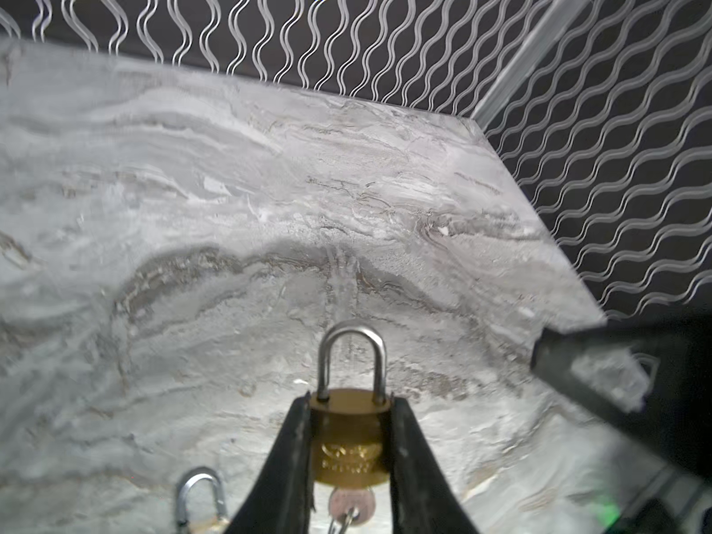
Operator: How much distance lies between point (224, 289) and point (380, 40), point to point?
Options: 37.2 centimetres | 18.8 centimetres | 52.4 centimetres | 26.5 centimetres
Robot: 52.4 centimetres
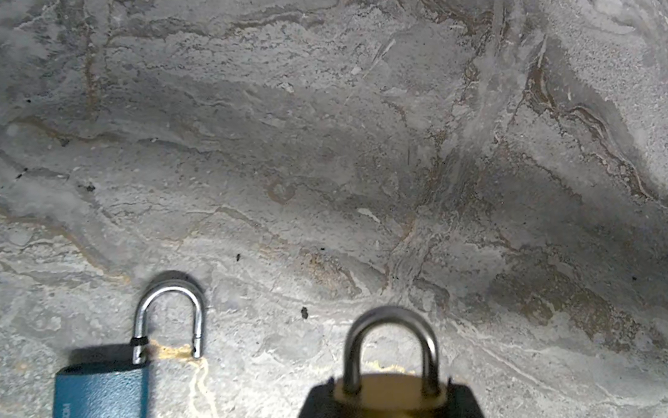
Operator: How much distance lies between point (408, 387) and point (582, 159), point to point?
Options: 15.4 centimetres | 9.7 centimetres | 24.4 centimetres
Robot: 24.4 centimetres
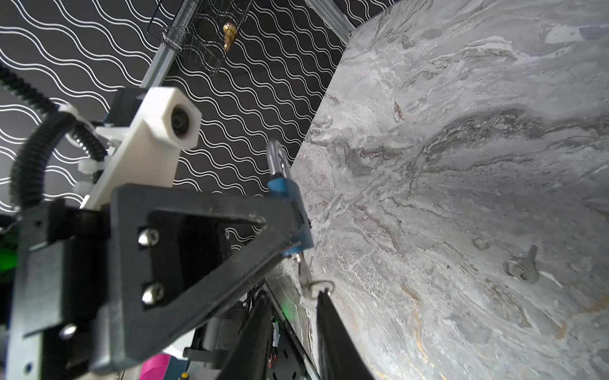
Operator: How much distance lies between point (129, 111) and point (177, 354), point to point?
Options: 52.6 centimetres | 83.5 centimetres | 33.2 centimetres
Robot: 33.2 centimetres
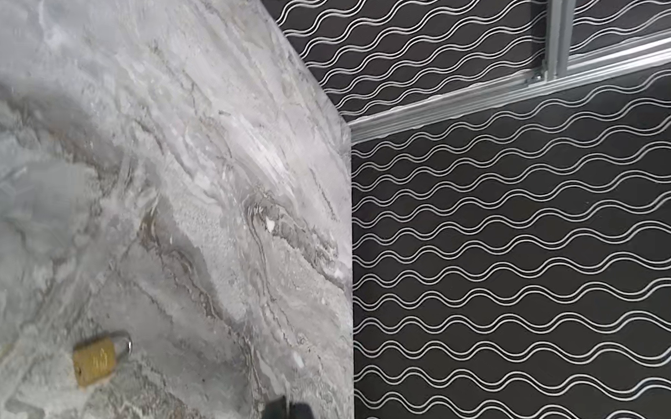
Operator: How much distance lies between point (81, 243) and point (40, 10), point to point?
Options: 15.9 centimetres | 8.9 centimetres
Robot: 15.9 centimetres
